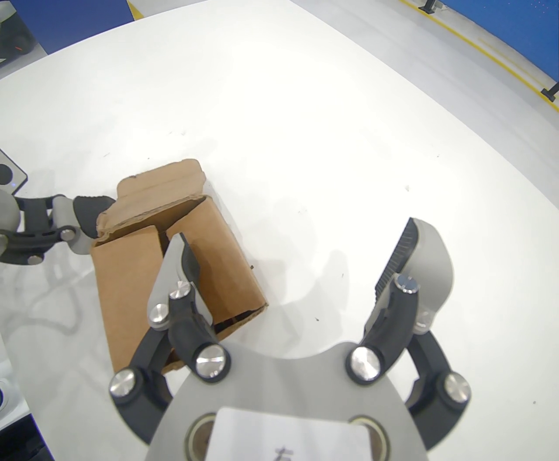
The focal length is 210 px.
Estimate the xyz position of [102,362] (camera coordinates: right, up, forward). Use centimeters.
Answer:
(-15.1, -11.5, 15.3)

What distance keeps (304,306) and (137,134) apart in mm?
274

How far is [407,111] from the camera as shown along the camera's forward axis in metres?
0.317

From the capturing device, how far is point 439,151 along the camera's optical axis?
292mm

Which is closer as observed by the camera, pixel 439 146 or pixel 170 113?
pixel 170 113

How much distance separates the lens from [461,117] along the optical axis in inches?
54.35

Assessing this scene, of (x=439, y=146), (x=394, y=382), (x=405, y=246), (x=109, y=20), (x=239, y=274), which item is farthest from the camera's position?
(x=109, y=20)

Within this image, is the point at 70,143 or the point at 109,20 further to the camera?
the point at 109,20

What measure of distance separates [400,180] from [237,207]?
20.1 cm

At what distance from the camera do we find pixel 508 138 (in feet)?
4.434

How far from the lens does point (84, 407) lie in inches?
5.47

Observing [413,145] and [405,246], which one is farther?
[413,145]

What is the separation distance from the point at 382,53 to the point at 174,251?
216.6 cm

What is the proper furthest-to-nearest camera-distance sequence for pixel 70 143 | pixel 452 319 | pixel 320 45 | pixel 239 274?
1. pixel 320 45
2. pixel 70 143
3. pixel 452 319
4. pixel 239 274

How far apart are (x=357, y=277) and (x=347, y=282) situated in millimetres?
12

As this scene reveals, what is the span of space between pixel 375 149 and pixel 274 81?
180mm

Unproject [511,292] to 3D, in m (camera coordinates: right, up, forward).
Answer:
(0.248, -0.080, 0.221)

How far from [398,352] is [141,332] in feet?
0.419

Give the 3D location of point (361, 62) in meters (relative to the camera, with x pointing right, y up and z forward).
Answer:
(0.127, 0.274, 0.355)

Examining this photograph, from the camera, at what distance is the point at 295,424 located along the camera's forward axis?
46 mm

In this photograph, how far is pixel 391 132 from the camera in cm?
29.4

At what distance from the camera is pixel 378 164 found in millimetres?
268

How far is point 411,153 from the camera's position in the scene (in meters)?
0.283
